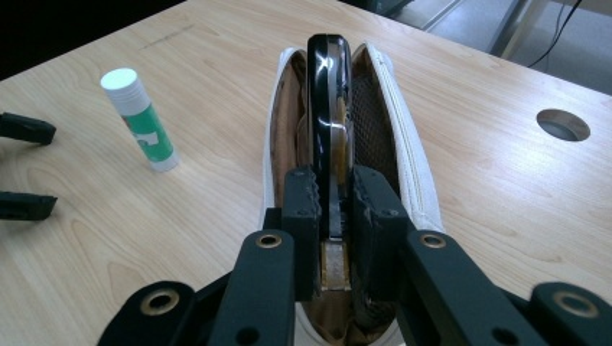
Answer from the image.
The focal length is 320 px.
Question: What would you say the width of the glue stick at (140,120) is?
Answer: 2.3 centimeters.

Question: between the case at (403,166) and the glue stick at (140,120) which is further from camera
Answer: The glue stick.

Question: What's the physical length of the glue stick at (140,120)?
Answer: 9.7 centimeters.

